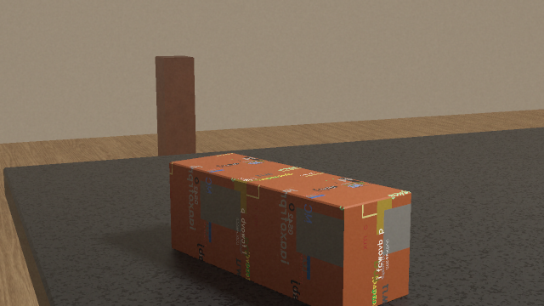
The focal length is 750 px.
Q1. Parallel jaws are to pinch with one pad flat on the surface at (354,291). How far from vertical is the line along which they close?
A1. About 90°.

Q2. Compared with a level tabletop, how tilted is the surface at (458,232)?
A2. About 0°.

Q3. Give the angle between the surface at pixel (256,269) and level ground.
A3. About 90°.

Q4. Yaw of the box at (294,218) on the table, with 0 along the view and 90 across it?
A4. About 41°.

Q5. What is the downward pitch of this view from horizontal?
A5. About 10°.

